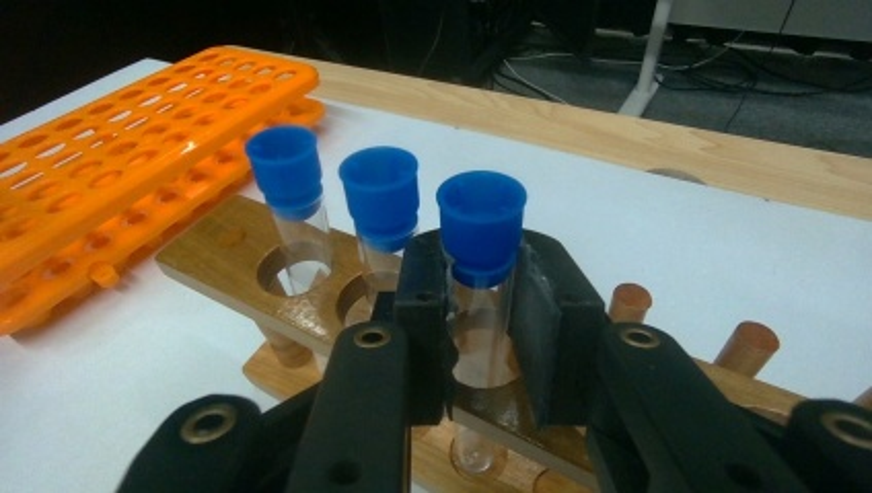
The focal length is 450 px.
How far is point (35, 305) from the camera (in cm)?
21.8
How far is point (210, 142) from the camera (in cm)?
26.5
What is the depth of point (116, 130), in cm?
28.0
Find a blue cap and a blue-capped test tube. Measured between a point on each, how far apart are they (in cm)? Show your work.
Blue cap: pixel (482, 196), depth: about 7.5 cm
Blue-capped test tube: pixel (282, 148), depth: about 10.2 cm
Gap in the image plane: about 4.5 cm
Depth gap = 10.2 - 7.5 = 2.7 cm
Distance = sqrt(gap in the image plane^2 + depth gap^2) = sqrt(4.5^2 + 2.7^2) = 5.2 cm
